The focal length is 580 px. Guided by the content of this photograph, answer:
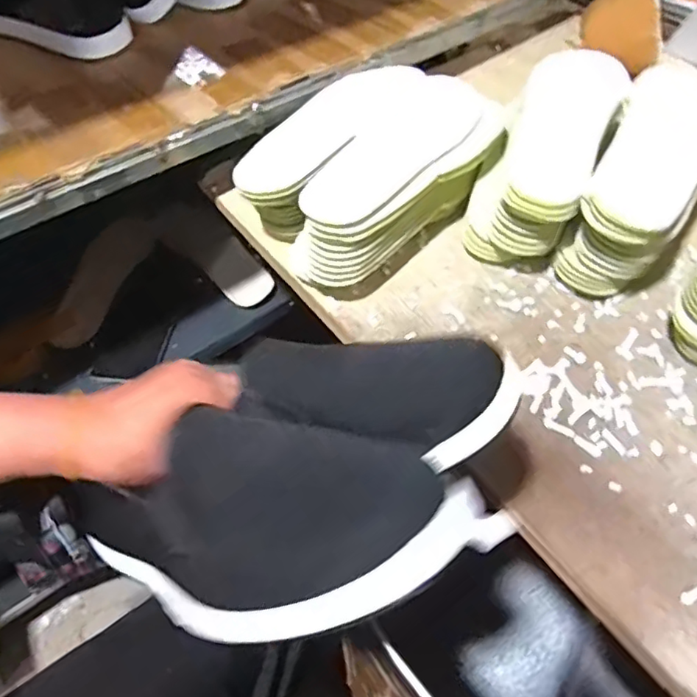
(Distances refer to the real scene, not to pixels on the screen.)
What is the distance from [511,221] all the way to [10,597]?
865 mm

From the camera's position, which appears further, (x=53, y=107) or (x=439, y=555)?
(x=53, y=107)

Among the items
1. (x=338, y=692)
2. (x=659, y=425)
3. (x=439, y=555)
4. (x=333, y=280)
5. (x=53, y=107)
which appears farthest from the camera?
(x=338, y=692)

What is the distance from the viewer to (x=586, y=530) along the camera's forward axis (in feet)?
1.28

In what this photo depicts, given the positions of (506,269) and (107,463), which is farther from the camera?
(506,269)

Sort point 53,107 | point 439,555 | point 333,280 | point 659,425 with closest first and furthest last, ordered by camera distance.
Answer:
point 439,555 < point 659,425 < point 333,280 < point 53,107

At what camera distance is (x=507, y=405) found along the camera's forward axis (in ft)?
0.89

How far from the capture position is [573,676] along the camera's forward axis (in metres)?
0.76

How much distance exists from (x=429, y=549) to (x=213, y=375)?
0.17 meters

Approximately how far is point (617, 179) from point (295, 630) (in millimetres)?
406

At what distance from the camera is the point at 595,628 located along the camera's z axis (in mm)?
783

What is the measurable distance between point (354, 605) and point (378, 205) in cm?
34.6

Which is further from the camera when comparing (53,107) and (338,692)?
(338,692)

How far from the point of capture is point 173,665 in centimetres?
41.6

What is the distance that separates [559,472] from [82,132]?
0.49m

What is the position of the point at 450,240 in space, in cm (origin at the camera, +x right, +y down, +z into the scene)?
(9.8, -10.4, 55.5)

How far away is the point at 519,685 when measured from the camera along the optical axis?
756mm

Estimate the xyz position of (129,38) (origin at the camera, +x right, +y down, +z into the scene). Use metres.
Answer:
(-0.235, -0.333, 0.617)

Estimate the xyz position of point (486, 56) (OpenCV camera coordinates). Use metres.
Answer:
(0.182, -0.386, 0.760)

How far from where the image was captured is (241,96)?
55.3cm

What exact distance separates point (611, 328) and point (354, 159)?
0.26 m

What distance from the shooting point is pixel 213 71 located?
59.2 cm

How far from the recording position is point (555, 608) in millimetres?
799
